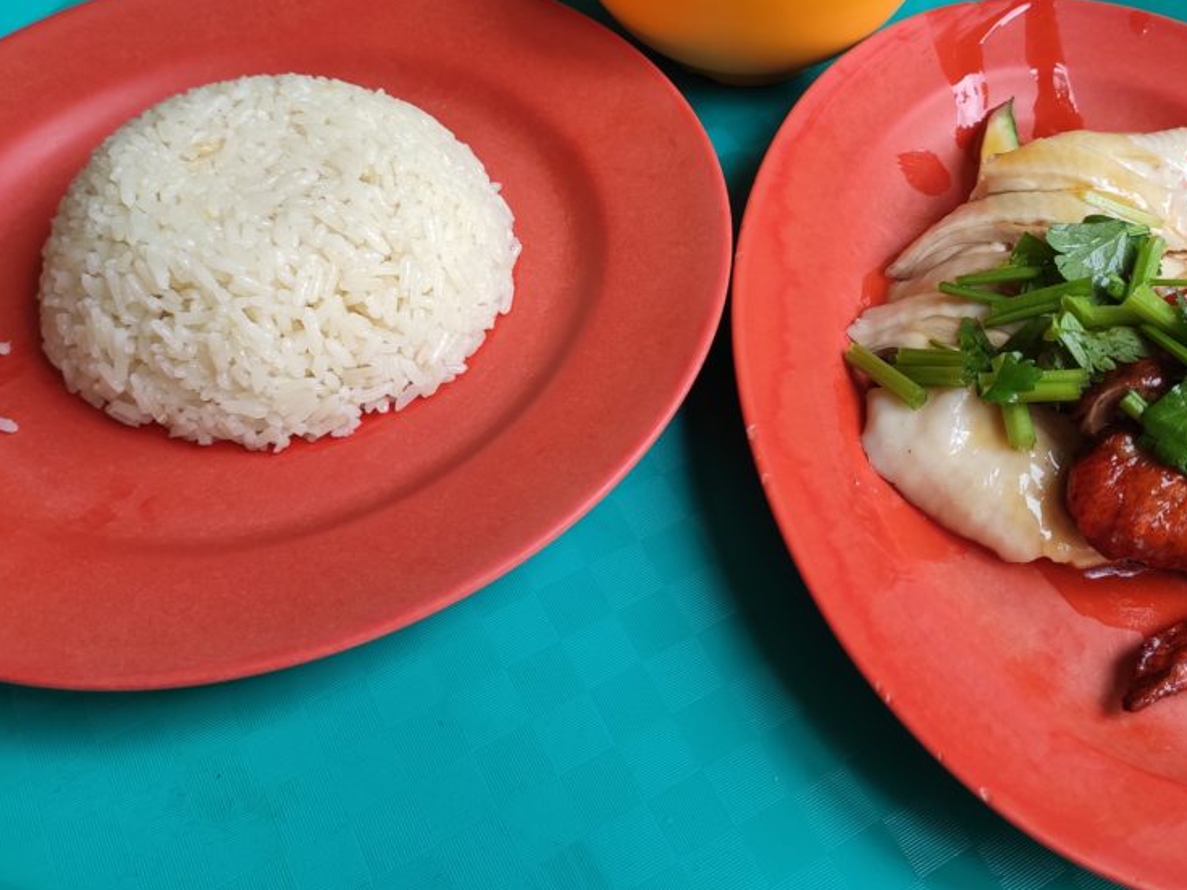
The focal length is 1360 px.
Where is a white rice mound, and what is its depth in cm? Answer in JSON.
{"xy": [275, 260], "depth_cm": 32.0}
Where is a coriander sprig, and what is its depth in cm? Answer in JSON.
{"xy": [1103, 331], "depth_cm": 31.6}
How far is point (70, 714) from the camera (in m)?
0.280
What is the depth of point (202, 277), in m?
0.316
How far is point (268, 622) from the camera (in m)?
0.268
